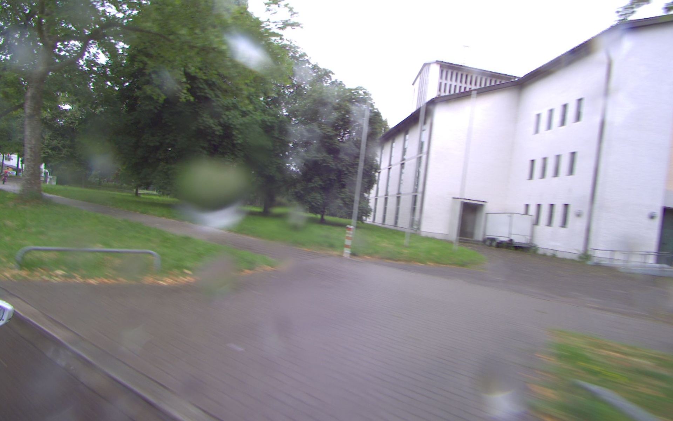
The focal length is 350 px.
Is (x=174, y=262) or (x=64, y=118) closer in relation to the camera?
(x=174, y=262)

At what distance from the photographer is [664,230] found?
19.8 m

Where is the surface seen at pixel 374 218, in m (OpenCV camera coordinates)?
(4.35, -0.17, 41.03)

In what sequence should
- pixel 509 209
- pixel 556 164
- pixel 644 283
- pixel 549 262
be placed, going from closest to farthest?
1. pixel 644 283
2. pixel 549 262
3. pixel 556 164
4. pixel 509 209

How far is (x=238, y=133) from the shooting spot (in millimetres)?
20321

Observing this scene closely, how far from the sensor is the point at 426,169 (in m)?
25.0

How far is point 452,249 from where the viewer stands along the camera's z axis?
16.1 m

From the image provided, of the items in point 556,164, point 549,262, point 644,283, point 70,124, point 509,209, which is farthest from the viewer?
point 70,124

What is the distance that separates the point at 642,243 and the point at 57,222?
25642 mm

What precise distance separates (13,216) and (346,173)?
16320 millimetres

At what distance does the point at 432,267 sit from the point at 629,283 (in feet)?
27.0

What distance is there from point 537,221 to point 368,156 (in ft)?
38.9

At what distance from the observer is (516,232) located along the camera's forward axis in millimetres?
22299

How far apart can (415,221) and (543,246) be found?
26.6ft

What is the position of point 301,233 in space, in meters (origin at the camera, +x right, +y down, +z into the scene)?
(-1.47, 0.55, 14.09)

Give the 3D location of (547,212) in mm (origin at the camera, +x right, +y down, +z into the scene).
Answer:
(13154, -481, 21719)

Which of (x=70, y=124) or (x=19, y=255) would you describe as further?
(x=70, y=124)

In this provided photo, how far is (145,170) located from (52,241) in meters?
15.8

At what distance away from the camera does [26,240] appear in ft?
24.0

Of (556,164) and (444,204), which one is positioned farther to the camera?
(444,204)

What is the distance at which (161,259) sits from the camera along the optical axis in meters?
6.63

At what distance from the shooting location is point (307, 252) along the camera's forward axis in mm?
10801

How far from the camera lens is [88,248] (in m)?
7.01
